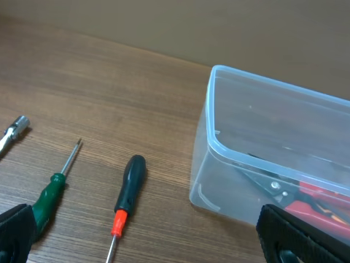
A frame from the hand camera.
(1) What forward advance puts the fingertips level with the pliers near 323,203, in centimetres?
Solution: 8.4 centimetres
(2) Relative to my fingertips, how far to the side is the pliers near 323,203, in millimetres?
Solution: right 152 millimetres
